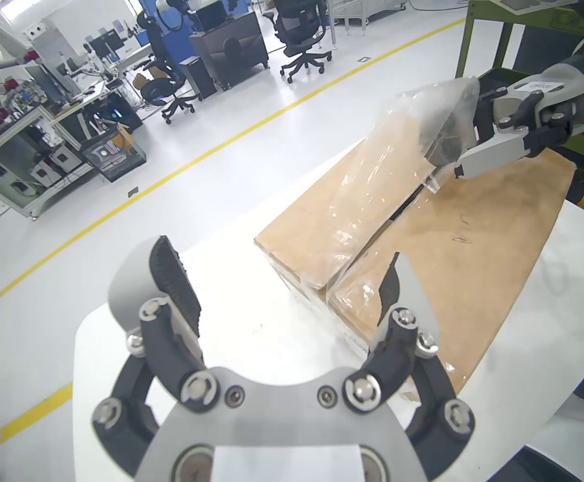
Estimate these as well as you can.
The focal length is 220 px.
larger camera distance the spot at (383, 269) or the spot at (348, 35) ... the spot at (348, 35)
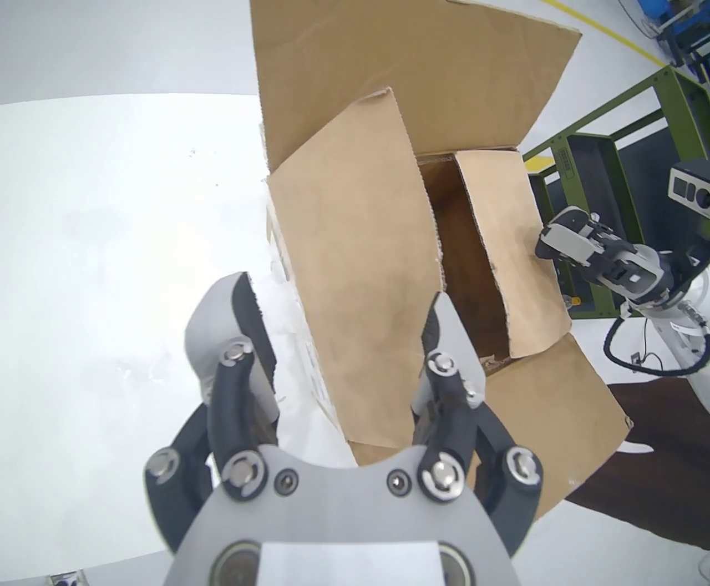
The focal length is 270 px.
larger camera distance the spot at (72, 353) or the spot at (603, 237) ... the spot at (72, 353)
